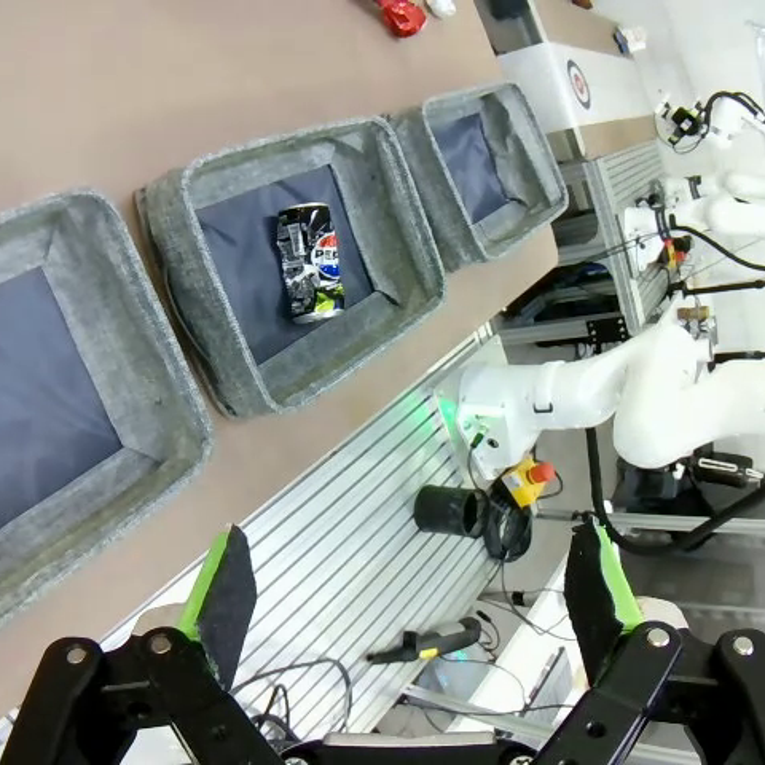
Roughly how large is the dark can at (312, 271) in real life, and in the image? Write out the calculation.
Physical span ≈ 11.1 cm
Edges: (300, 206), (321, 319)
Apparent span = sqrt((321 - 300)^2 + (319 - 206)^2) = 115 px
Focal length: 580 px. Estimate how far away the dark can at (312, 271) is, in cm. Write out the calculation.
Depth = focal length * physical span / apparent span = 580 * 11.1 / 115 = 56.0 cm
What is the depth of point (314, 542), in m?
0.77
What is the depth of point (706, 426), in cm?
71.9
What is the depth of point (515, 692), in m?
0.91
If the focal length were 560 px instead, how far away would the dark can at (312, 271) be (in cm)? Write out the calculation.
Depth = focal length * physical span / apparent span = 560 * 11.1 / 115 = 54.1 cm
